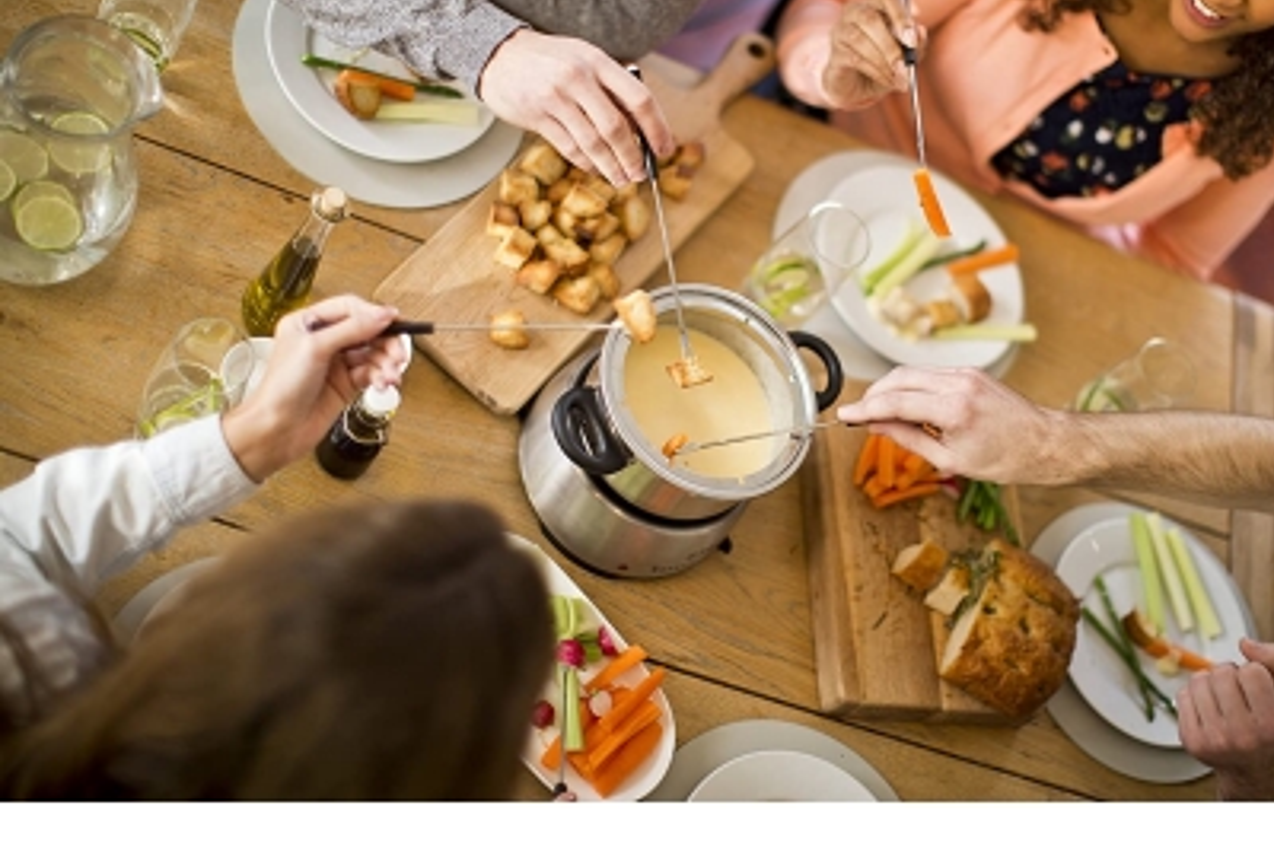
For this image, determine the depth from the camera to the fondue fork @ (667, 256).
1.58 m.
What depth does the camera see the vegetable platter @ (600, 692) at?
1.48 m.
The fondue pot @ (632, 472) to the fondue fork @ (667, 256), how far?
0.19 m.
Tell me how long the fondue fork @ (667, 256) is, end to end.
0.25 m.
